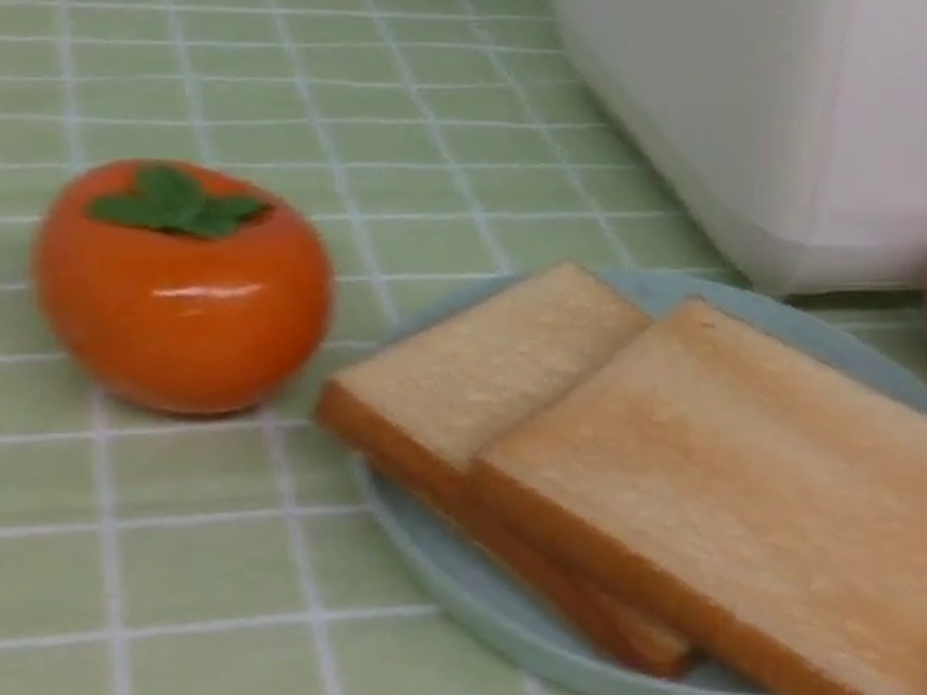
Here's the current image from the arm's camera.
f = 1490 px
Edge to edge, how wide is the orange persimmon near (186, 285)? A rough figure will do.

9 centimeters

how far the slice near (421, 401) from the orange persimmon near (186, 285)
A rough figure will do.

7 centimeters

